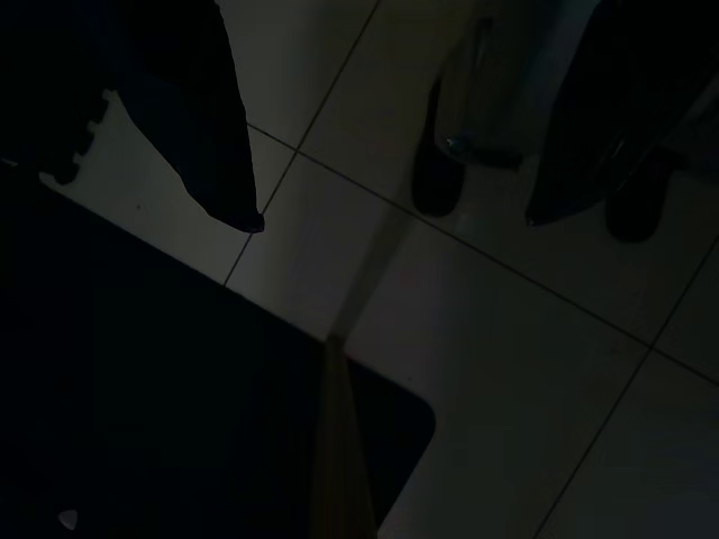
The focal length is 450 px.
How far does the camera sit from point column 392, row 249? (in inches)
26 in

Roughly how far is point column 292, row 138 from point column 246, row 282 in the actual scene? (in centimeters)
22 cm

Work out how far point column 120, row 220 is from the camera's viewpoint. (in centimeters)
68 cm

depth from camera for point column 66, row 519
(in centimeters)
74 cm

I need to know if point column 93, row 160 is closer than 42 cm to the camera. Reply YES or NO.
NO

